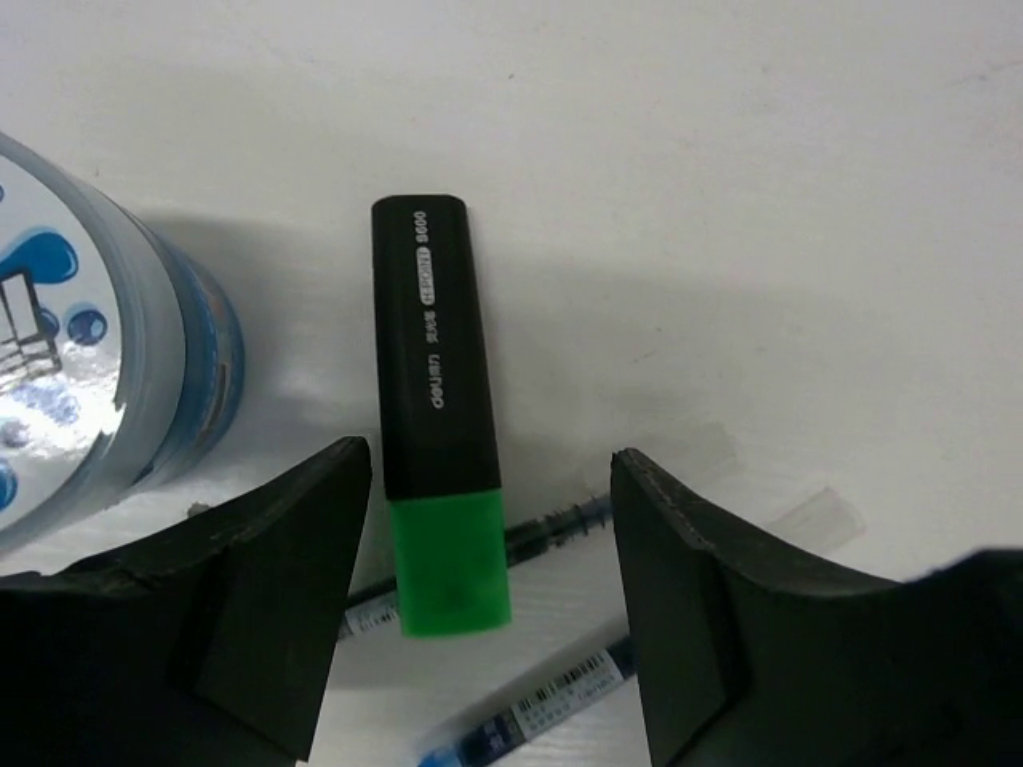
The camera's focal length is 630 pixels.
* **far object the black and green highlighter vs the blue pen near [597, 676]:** The blue pen.
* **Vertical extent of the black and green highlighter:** 21 mm.
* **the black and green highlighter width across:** 27 mm.
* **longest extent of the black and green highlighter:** 105 mm.
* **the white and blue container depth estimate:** 87 mm.
